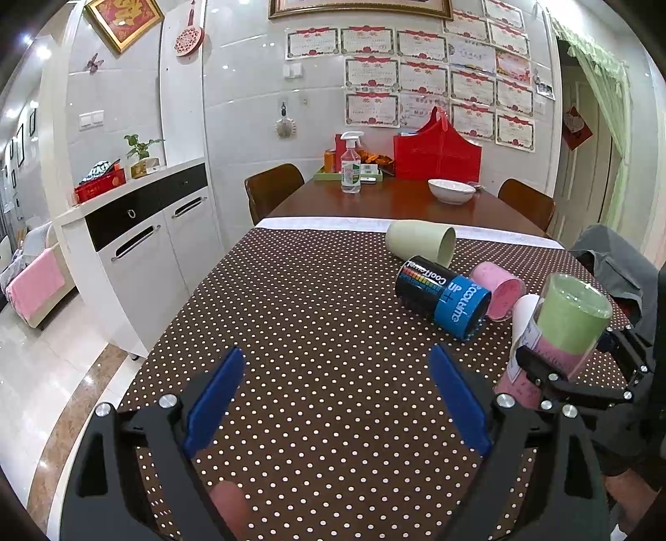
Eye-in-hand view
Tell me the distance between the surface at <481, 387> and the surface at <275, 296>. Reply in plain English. From the surface at <481, 387> to the surface at <275, 296> it is 31.4cm.
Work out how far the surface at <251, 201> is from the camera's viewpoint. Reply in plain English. Measured from the camera, the surface at <251, 201> is 78.9cm away.
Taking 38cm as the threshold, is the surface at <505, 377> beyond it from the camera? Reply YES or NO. NO
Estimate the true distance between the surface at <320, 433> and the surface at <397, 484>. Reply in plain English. Straight-line distance, the surface at <320, 433> to the surface at <397, 484>: 8.0cm.
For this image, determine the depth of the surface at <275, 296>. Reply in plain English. From where the picture was taken, the surface at <275, 296> is about 35.7cm away.
